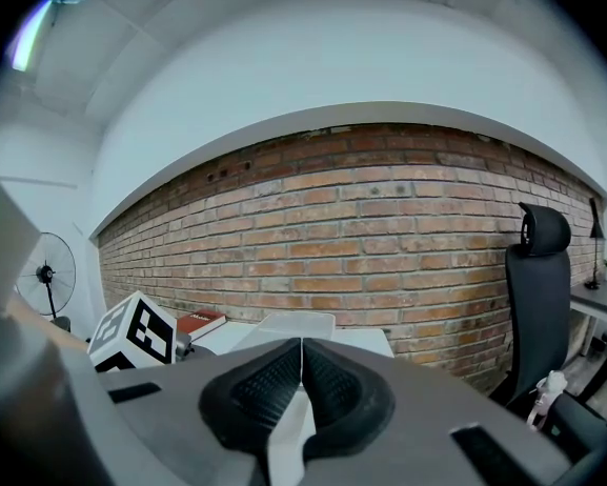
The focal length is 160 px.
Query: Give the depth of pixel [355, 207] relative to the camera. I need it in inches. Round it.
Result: The depth is 19 in.
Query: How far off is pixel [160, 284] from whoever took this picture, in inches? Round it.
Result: Roughly 27 in.
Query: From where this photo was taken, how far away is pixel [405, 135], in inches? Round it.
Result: Depth: 17 in.
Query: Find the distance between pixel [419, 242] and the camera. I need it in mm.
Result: Roughly 424 mm.
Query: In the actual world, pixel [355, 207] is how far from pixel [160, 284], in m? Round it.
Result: Roughly 1.04 m.
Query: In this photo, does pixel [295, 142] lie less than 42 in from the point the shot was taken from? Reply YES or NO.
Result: YES
